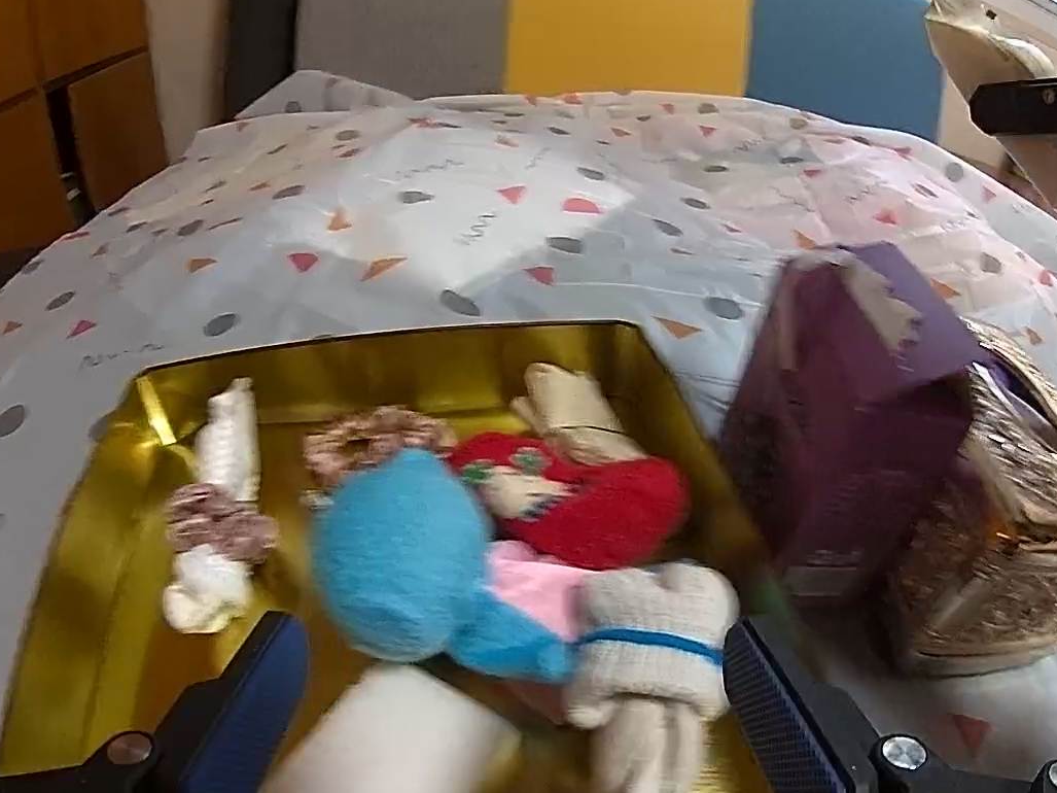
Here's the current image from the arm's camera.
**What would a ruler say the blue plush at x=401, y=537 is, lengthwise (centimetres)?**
About 7.7 centimetres

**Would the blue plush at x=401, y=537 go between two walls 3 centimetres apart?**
No

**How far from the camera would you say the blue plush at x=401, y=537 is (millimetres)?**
About 195 millimetres

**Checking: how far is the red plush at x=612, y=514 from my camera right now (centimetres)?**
About 23.6 centimetres

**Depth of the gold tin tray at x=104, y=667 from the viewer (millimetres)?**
About 225 millimetres

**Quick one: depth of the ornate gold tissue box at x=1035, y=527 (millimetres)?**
About 175 millimetres

